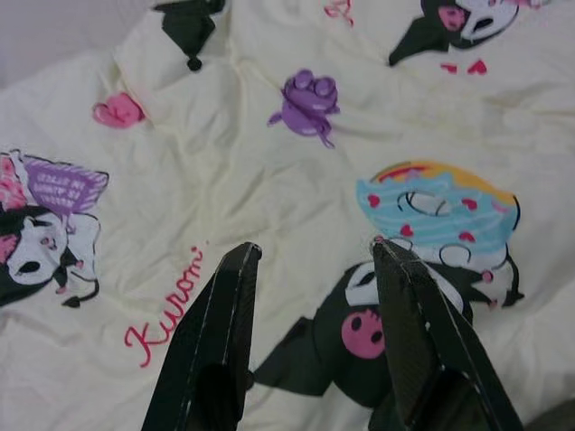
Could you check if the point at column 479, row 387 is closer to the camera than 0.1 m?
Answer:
Yes.
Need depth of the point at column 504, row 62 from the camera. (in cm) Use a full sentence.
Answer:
Looking through the camera, the point at column 504, row 62 is about 44.8 cm away.
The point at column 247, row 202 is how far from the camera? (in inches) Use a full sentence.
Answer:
Looking through the camera, the point at column 247, row 202 is about 17.4 in away.
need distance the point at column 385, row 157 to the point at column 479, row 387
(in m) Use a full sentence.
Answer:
The estimated distance from the point at column 479, row 387 to the point at column 385, row 157 is 0.386 m.
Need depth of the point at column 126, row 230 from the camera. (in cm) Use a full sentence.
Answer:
The distance from the camera to the point at column 126, row 230 is 45.2 cm.
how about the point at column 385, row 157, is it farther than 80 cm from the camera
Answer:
No.
